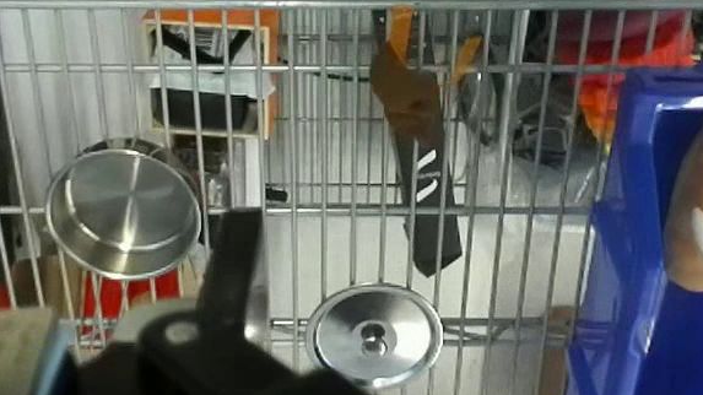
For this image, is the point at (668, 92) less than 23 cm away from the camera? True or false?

false

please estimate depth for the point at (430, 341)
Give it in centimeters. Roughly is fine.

63 cm

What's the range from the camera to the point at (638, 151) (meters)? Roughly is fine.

0.49 m

